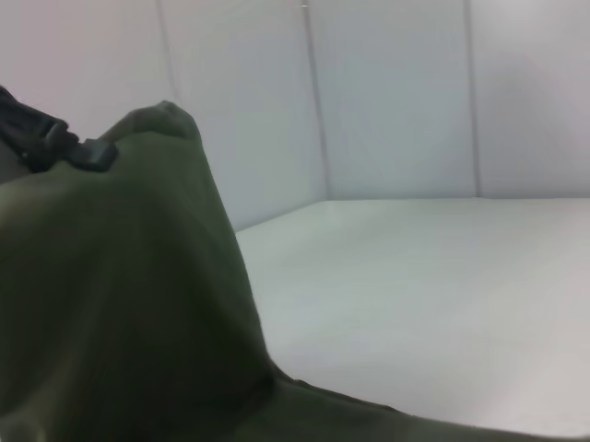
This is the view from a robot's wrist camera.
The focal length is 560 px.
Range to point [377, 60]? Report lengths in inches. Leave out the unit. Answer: 45.7
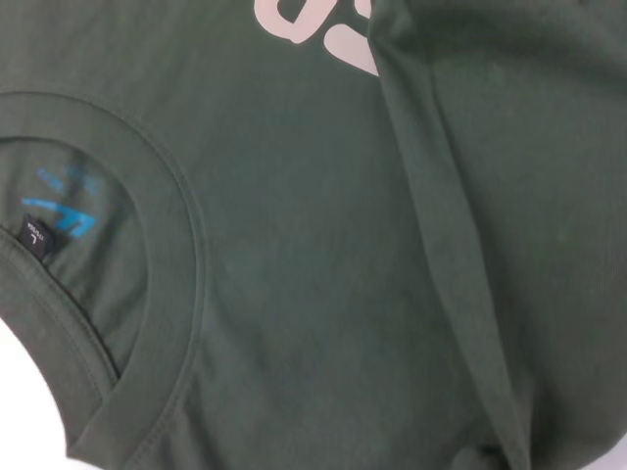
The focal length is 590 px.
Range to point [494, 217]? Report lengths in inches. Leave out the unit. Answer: 9.0
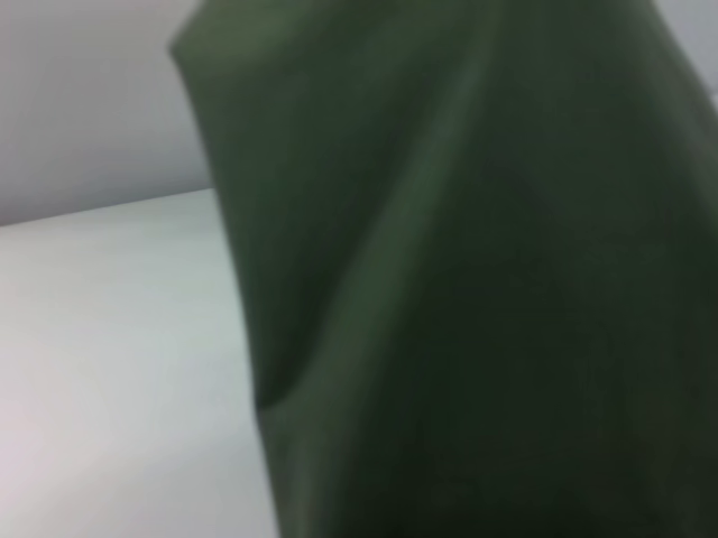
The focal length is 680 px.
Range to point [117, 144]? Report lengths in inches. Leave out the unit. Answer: 25.5
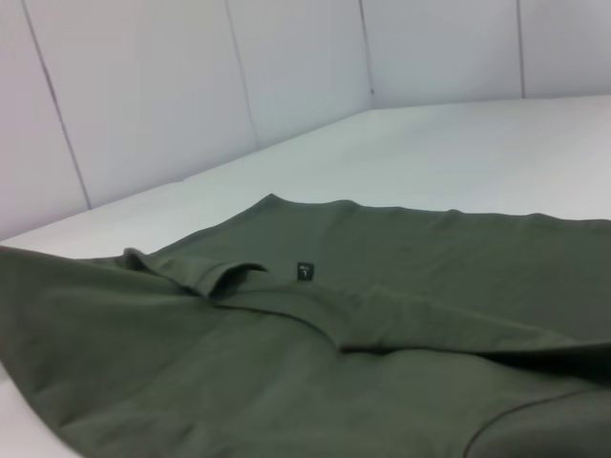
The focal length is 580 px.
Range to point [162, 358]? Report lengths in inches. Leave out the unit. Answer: 16.7
